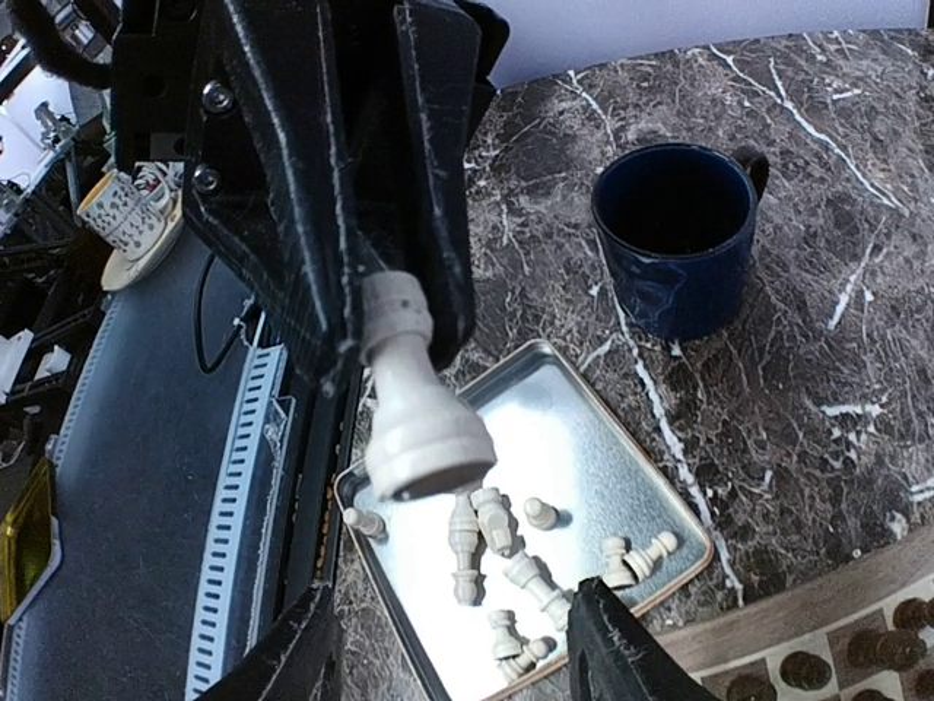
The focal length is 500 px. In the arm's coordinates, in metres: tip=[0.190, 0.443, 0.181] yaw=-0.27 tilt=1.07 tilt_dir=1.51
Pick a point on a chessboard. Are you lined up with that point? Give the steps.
Chessboard: pixel (815, 643)
Where the gripper would land if it went straight down: (575, 623)
Offset right in the image ≈ 0.114 m
Offset up in the image ≈ -0.031 m
Image right, in the arm's axes = (cos(yaw), sin(yaw)) = (cos(-0.27), sin(-0.27)) = (0.964, -0.267)
Image up, in the arm's axes = (-sin(yaw), cos(yaw)) = (0.267, 0.964)
Move = offset right * image right + offset up * image up = 0.114 * (0.964, -0.267) + (-0.031) * (0.267, 0.964) = (0.102, -0.060) m
Goal = tip + move = (0.190, 0.443) + (0.102, -0.060) = (0.292, 0.383) m
Length of the move = sqrt(0.102^2 + (-0.060)^2) = 0.118 m
Lined up (within 0.02 m)? 0.118 >= 0.02, so no
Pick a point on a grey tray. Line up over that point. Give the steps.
Grey tray: pixel (565, 453)
Where the gripper would land if it went straight down: (575, 623)
Offset right in the image ≈ 0.002 m
Offset up in the image ≈ 0.096 m
Image right, in the arm's axes = (cos(yaw), sin(yaw)) = (cos(-0.27), sin(-0.27)) = (0.964, -0.267)
Image up, in the arm's axes = (-sin(yaw), cos(yaw)) = (0.267, 0.964)
Move = offset right * image right + offset up * image up = 0.002 * (0.964, -0.267) + 0.096 * (0.267, 0.964) = (0.028, 0.092) m
Goal = tip + move = (0.190, 0.443) + (0.028, 0.092) = (0.218, 0.535) m
Length of the move = sqrt(0.028^2 + 0.092^2) = 0.096 m
Lined up before moving (within 0.02 m)? 0.096 >= 0.02, so no
